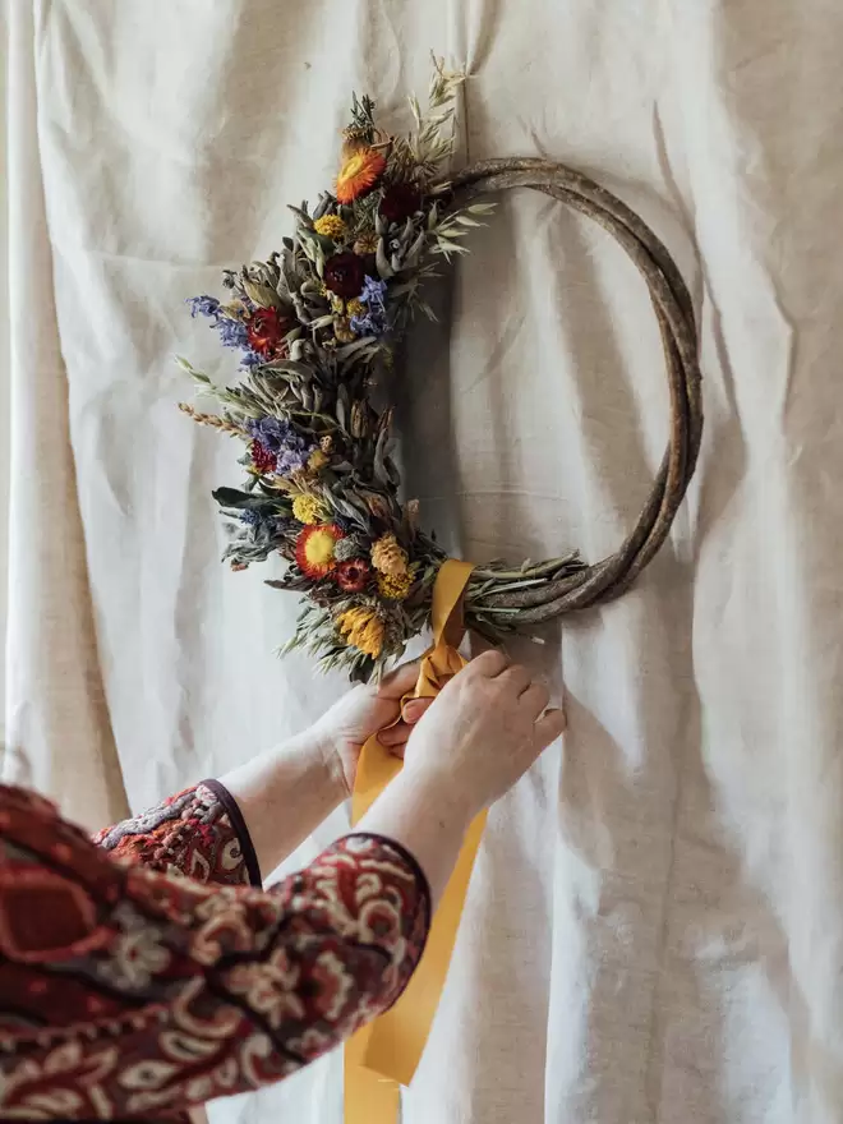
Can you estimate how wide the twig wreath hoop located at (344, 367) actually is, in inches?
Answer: 13.6in
